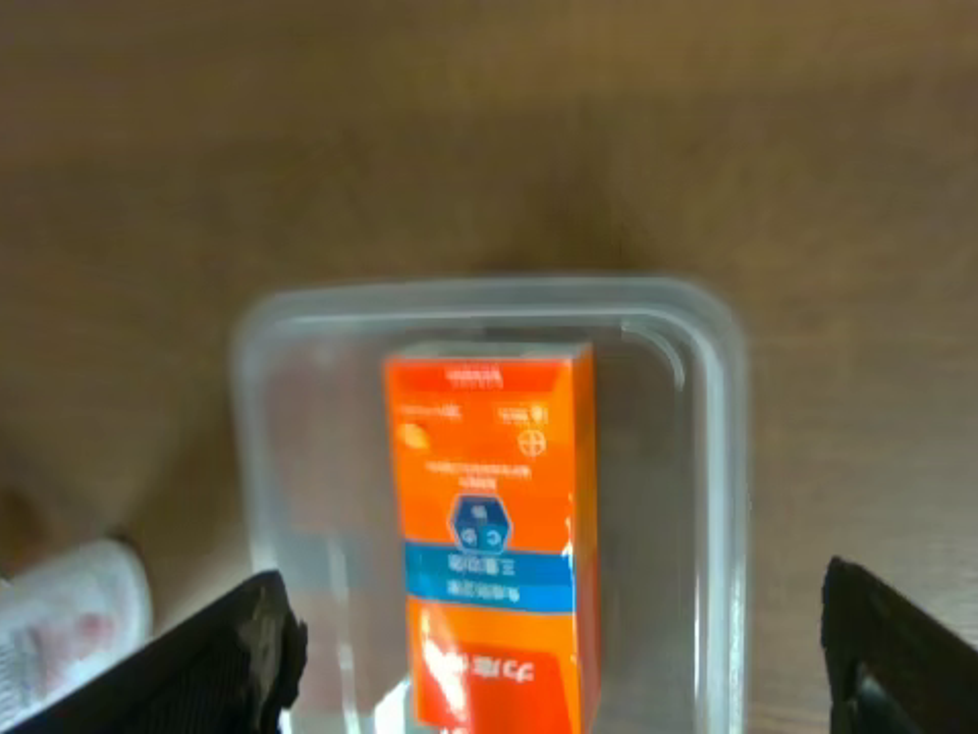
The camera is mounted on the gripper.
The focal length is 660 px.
Which direction, left or right, aligns the end effector with the container at pixel column 320, row 335? left
The box at pixel column 487, row 400 is on the left or the right of the end effector? left
Report the distance the container at pixel column 320, row 335 lies ahead of the fingertips along the gripper's heading. No need to be exact. roughly 196 mm
Along the approach axis, how far is the box at pixel column 487, row 400 ahead of the jaws? No need to be exact. roughly 126 mm
